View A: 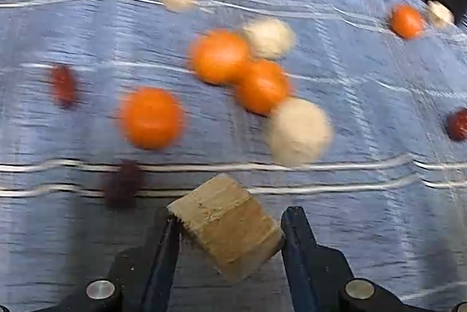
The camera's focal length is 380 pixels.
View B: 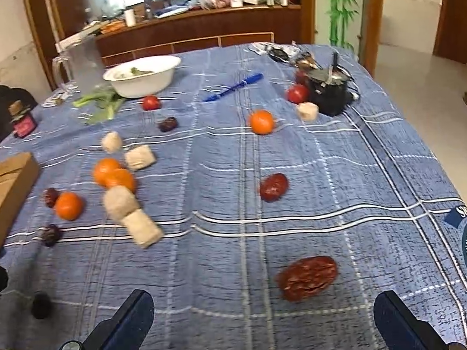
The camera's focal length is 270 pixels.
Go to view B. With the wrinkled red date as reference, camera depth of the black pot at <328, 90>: farther.
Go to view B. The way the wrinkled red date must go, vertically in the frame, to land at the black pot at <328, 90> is up.
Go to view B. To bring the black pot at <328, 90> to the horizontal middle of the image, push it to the left.
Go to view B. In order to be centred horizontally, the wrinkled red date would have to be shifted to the left.
